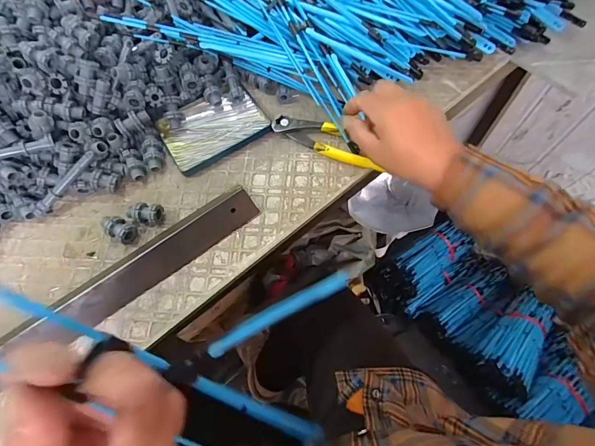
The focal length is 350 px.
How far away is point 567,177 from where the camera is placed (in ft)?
2.394

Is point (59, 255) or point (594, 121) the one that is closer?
point (59, 255)

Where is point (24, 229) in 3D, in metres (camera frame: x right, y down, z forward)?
(-0.318, 0.007, 0.411)

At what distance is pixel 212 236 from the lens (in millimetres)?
389

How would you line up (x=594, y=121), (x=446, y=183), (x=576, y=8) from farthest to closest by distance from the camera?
(x=594, y=121) > (x=576, y=8) > (x=446, y=183)

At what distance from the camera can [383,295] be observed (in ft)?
3.466

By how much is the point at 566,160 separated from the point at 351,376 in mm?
622

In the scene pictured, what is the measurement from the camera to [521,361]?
0.818m

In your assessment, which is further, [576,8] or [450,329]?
[450,329]

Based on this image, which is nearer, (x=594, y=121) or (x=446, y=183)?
(x=446, y=183)

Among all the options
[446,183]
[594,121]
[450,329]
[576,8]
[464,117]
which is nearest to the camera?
[446,183]

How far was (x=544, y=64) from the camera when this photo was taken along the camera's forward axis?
463mm

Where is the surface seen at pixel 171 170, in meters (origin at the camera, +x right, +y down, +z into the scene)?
(-0.155, -0.065, 0.434)

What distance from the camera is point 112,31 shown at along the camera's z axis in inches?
17.60

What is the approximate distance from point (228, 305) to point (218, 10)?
2.469ft

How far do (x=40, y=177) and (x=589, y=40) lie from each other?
2.358 ft

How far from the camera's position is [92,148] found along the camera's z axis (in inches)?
16.01

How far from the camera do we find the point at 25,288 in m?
0.384

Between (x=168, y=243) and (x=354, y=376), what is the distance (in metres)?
0.306

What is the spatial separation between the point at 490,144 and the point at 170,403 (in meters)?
0.862

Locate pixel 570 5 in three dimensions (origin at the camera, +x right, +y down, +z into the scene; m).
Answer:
(0.388, -0.308, 0.500)

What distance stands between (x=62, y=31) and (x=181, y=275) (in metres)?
0.312

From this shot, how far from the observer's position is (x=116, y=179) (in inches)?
16.36
